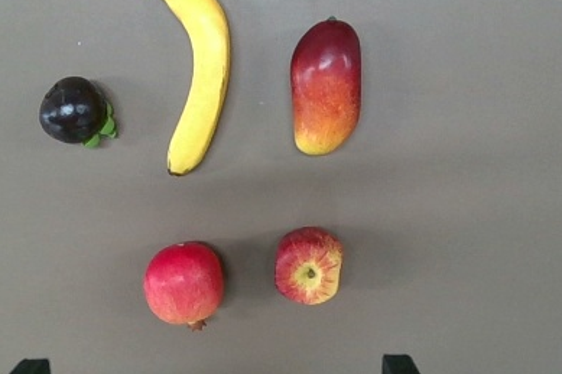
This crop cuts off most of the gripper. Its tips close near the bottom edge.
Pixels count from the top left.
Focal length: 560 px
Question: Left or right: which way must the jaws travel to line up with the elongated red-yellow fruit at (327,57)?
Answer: Right

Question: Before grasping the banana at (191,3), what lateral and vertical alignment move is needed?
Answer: Left: 48 millimeters, up: 170 millimeters

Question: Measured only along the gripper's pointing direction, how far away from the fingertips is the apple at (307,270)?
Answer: About 346 millimeters

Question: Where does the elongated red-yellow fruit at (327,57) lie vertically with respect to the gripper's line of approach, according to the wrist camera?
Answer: Up: 120 millimeters

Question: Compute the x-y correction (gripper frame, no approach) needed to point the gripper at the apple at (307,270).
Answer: Right: 57 millimeters, down: 72 millimeters

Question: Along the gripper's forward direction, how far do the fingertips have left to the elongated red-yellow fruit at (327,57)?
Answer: About 323 millimeters

